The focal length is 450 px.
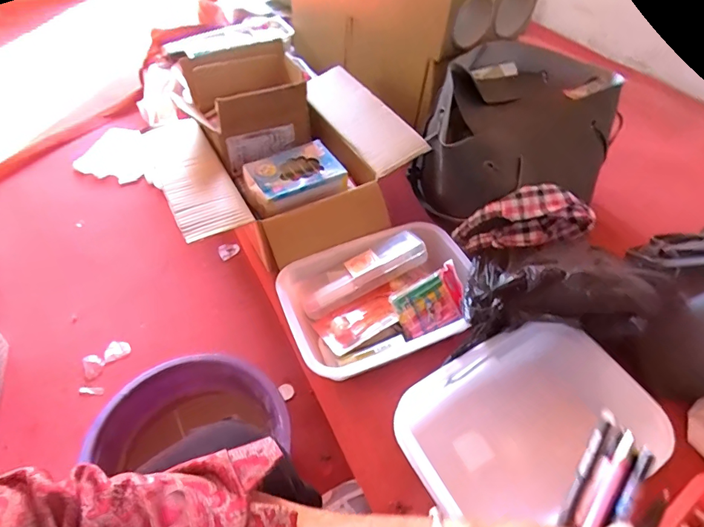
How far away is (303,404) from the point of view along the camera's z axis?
0.798 meters

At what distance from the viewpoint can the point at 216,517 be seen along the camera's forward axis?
0.244 meters

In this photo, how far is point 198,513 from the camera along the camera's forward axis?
243mm

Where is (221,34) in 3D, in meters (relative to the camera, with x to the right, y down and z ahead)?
(-0.366, -0.641, 1.252)

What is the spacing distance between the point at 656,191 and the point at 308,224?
84.9 centimetres

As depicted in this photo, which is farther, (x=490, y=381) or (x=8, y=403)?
(x=8, y=403)

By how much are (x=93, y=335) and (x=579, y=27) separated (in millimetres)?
1759

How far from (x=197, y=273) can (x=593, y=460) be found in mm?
963

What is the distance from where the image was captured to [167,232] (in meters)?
1.155

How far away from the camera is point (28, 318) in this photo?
1.129m

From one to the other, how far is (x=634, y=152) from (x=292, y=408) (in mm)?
973

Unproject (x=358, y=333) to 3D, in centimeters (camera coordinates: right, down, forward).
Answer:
(0.9, 10.4, 66.2)

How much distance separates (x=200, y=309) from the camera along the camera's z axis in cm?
105.8

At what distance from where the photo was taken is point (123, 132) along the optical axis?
1388 millimetres

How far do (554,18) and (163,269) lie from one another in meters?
1.490

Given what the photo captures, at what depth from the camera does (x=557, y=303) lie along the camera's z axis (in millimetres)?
557

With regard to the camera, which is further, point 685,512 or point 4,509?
point 685,512

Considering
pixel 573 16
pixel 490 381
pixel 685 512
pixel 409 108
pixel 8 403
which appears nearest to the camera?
pixel 685 512

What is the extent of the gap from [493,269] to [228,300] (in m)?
0.618

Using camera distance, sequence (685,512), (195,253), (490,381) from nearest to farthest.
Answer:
(685,512) → (490,381) → (195,253)

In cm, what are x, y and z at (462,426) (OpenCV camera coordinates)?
(14.5, 21.3, 58.5)

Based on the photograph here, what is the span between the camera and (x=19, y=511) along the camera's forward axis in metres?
0.221
